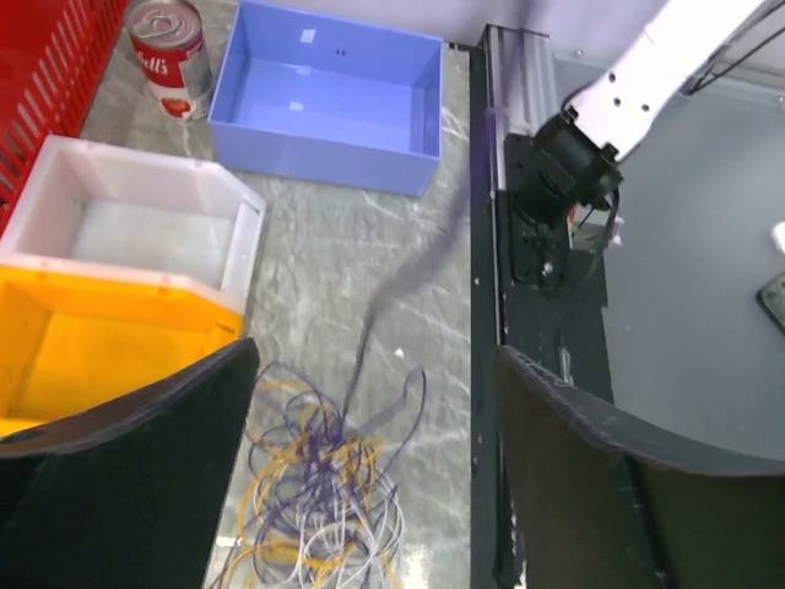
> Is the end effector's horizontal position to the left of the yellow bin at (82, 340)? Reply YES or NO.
NO.
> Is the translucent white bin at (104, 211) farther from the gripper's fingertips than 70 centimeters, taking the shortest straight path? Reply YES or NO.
NO.
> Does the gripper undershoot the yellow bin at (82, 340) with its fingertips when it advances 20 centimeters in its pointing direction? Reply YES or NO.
NO.
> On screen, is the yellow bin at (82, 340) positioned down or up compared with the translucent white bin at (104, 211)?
down
